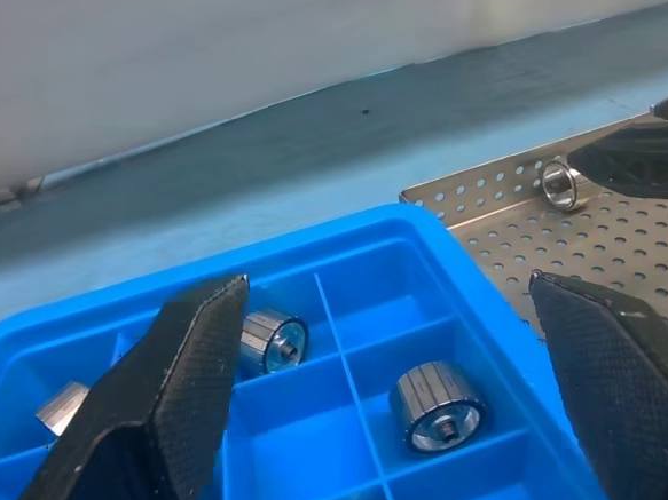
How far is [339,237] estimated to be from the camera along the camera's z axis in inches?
9.02

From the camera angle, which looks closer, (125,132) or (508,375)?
(508,375)

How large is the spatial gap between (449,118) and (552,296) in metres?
0.393

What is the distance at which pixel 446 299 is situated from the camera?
199 mm

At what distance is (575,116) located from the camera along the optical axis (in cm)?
40.6

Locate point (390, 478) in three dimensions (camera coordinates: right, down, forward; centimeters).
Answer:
(1.8, 7.4, 14.3)

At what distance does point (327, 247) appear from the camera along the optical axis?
0.230 m

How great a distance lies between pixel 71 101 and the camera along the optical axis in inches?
18.77

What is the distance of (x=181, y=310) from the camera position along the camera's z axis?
0.260 feet

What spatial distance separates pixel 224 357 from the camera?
87mm

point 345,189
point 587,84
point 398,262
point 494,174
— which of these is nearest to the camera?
point 398,262

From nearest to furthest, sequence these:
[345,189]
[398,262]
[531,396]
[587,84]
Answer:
1. [531,396]
2. [398,262]
3. [345,189]
4. [587,84]

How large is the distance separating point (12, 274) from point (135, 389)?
0.410 meters

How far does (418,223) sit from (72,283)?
0.285 m

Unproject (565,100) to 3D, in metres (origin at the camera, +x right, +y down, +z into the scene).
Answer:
(0.227, -0.148, 0.435)

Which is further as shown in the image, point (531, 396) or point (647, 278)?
point (647, 278)

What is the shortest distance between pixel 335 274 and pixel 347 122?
0.989 ft

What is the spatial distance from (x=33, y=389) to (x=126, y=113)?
374 mm

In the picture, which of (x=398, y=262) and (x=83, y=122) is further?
(x=83, y=122)

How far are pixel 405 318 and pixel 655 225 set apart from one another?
0.176m

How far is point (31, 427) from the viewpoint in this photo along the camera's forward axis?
204 mm

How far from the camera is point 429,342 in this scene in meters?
0.195

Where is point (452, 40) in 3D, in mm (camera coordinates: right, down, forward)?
(151, -269, 571)
